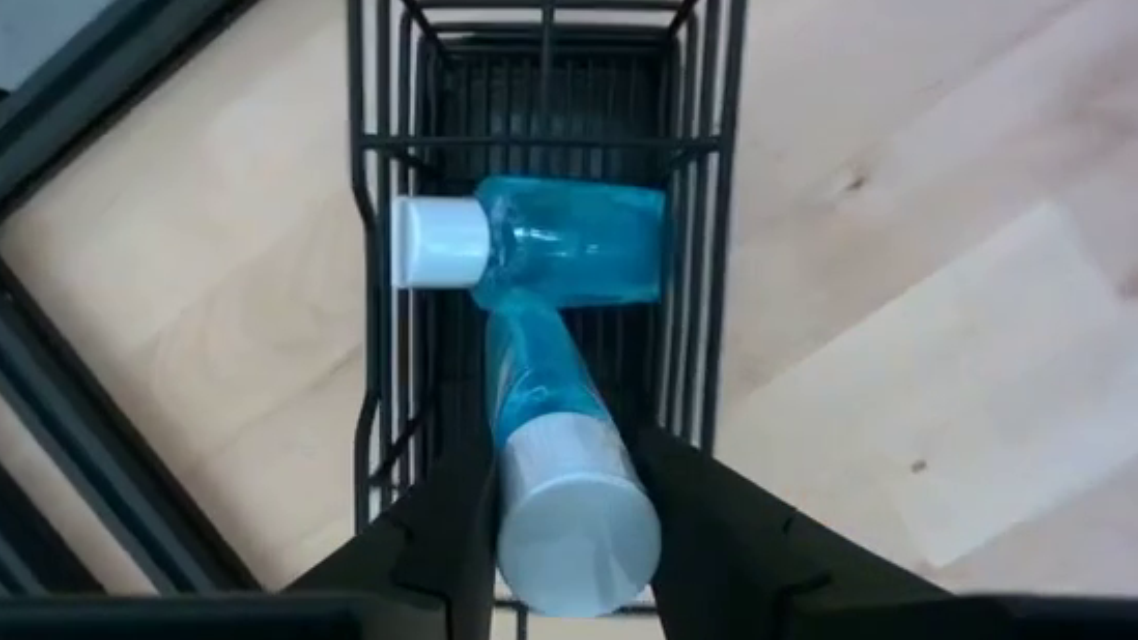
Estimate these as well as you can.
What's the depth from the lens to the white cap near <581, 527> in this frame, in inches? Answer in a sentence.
The white cap near <581, 527> appears at a camera distance of 3.2 inches.
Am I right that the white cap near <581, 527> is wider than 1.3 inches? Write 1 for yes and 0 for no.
0
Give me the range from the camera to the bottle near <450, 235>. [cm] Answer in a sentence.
The estimated depth of the bottle near <450, 235> from the camera is 15.4 centimetres.
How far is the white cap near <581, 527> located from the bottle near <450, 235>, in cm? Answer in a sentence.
The distance of the white cap near <581, 527> from the bottle near <450, 235> is about 8.8 centimetres.
